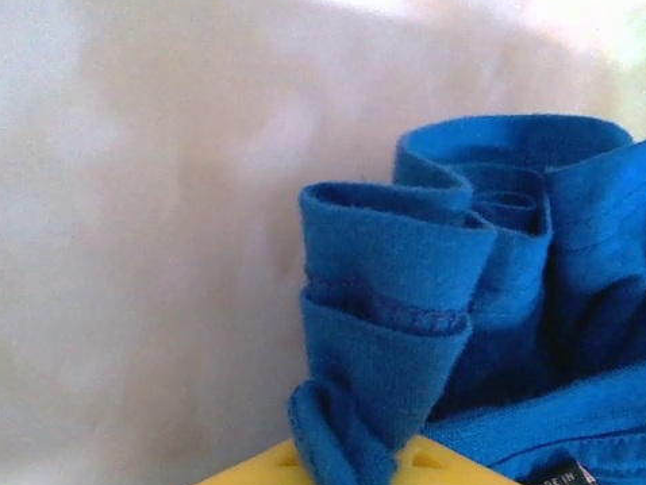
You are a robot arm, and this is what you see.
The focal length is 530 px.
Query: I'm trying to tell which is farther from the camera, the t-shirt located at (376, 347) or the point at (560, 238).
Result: The point at (560, 238)
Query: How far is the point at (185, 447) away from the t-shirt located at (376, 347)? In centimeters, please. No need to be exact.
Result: Approx. 6cm
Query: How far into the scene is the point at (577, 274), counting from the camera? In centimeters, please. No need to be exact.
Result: Approx. 11cm
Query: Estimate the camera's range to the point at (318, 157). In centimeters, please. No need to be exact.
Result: Approx. 13cm
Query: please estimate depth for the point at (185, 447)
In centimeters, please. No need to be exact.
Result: Approx. 11cm
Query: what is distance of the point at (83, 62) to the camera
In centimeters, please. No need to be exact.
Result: Approx. 10cm
